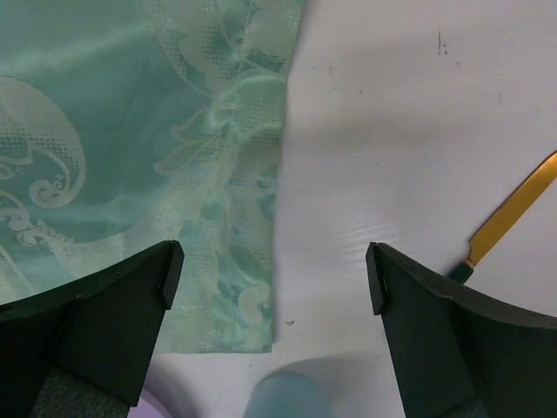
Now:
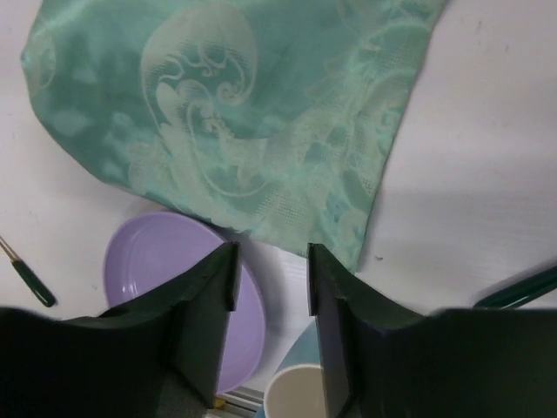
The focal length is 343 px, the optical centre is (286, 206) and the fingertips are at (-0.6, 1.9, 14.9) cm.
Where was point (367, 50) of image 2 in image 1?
[222, 110]
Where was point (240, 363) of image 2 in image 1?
out of view
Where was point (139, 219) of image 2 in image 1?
out of view
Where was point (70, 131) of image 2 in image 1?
out of view
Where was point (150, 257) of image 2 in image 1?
out of view
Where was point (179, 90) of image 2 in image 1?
out of view
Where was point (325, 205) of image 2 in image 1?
[217, 288]
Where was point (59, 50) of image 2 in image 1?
out of view
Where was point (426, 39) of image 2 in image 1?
[283, 89]
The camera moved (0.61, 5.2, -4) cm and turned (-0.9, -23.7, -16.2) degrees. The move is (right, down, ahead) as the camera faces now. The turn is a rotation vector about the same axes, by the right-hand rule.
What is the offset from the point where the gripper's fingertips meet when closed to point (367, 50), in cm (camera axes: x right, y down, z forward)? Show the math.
In image 1: (222, 110)
Lens distortion: small
Corrected for the turn = (222, 110) rotated by (0.9, 23.7, 16.2) degrees = (396, 108)
Parallax in y = 108 − 50 = 58 px
Pixels from centre = 108 − 206 = -98 px
Depth = (focal length × move down − pixels from centre × move ahead) / parallax = (343 × 5.2 − (-98) × (-4)) / 58 = (1783.6 − 392) / 58 = 1391.6 / 58 = 24.0 cm
Right of the camera = (x − centre x) × depth / focal length = (367 − 286) × 24.0 / 343 = 5.7 cm
Down from the camera = (y − centre y) × depth / focal length = (50 − 206) × 24.0 / 343 = -10.9 cm
From the fingertips = (right, down, depth) − fingertips = (5.7, -10.9, 24.0) − (-0.6, 1.9, 14.9) = (6.3, -12.8, 9.1) cm
Is that point where the fingertips would close? no
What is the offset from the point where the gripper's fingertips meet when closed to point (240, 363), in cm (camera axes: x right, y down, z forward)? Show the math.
In image 1: out of view, so can't triangulate
Depth by eye ≈ 34.2 cm
Right of the camera = (x − centre x) × depth / focal length = (240 − 286) × 34.2 / 343 = -4.6 cm
Down from the camera = (y − centre y) × depth / focal length = (363 − 206) × 34.2 / 343 = 15.7 cm
From the fingertips = (right, down, depth) − fingertips = (-4.6, 15.7, 34.2) − (-0.6, 1.9, 14.9) = (-4.0, 13.8, 19.3) cm
Is that point where the fingertips would close? no
